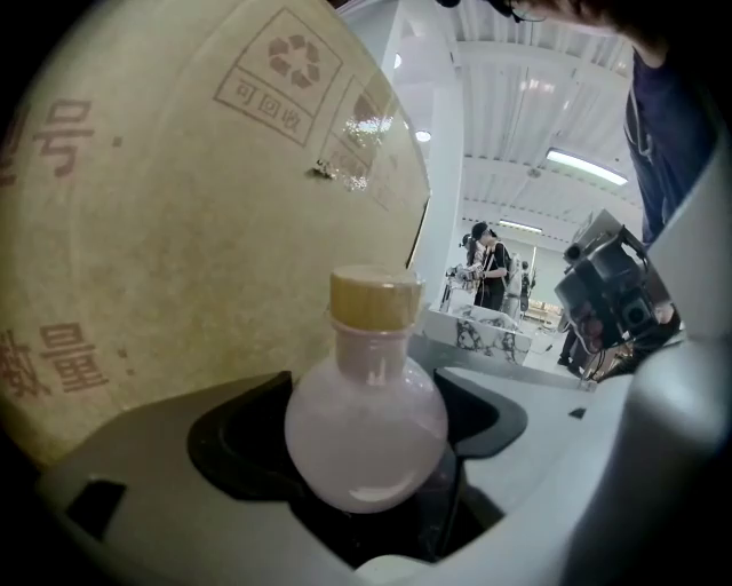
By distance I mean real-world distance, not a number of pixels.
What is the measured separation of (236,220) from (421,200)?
307 mm

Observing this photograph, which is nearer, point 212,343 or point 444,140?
point 212,343

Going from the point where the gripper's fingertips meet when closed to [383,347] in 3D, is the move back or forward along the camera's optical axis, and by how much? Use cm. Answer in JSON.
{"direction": "back", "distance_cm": 3.4}

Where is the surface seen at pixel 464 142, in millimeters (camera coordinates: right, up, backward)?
(1544, 2292, -1971)

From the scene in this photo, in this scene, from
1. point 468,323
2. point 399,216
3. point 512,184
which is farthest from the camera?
point 512,184

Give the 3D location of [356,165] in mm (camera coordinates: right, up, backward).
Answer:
(-7, 92, -111)

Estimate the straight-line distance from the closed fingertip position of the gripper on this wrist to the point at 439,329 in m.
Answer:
0.686

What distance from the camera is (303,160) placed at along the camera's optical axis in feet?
0.255

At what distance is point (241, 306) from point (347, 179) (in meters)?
0.106

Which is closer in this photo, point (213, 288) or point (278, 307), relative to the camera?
point (213, 288)

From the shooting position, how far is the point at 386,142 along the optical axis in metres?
0.127

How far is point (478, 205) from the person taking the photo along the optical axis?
4169 mm

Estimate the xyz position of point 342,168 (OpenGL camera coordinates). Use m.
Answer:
(-0.016, 0.082, -0.102)

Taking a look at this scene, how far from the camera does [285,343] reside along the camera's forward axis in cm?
11.7

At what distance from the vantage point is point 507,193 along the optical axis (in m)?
3.076

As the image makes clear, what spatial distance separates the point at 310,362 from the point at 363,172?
0.174m

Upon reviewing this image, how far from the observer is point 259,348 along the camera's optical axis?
0.097 m

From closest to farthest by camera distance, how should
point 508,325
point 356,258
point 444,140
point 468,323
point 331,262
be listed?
point 331,262, point 356,258, point 468,323, point 508,325, point 444,140

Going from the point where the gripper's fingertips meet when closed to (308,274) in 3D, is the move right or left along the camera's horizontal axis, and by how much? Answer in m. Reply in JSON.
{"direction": "left", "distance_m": 0.048}

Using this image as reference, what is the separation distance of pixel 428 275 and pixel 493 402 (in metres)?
1.234

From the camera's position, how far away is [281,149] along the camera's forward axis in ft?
0.214

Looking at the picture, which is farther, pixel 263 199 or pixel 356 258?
pixel 356 258

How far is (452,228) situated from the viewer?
109.8cm

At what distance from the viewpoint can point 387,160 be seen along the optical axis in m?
0.140

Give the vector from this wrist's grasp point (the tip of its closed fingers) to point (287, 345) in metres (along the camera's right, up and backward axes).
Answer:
(-0.067, 0.011, -0.010)

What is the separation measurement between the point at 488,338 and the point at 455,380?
713 millimetres

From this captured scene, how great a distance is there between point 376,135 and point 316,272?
0.123m
